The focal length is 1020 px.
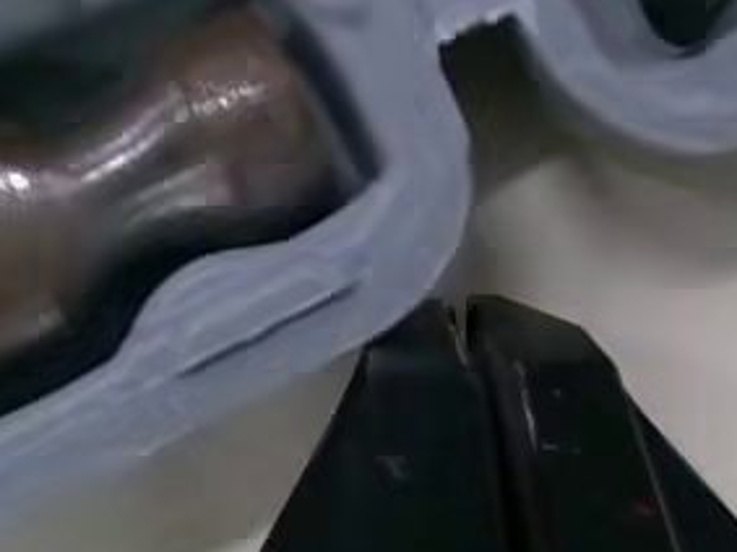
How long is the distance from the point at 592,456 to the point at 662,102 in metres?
0.033

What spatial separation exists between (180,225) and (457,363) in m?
0.026

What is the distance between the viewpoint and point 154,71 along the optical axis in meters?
0.089

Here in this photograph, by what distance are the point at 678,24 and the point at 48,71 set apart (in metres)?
0.058

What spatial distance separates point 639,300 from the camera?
4.01 inches

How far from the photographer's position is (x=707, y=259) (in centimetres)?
10.2

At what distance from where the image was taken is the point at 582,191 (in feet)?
0.332

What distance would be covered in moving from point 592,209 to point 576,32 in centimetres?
1.9

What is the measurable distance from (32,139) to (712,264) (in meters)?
0.066

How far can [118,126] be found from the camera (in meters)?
0.088

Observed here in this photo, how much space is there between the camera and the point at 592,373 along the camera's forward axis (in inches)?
3.35

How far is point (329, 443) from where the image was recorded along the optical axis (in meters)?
0.077

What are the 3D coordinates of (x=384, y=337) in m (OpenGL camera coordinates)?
(0.001, -0.005, -0.091)

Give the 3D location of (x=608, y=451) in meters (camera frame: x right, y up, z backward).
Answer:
(0.017, -0.012, -0.072)

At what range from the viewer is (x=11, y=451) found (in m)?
0.086

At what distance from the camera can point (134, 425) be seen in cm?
8.7

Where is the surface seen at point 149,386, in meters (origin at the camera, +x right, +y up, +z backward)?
(-0.019, -0.009, -0.087)
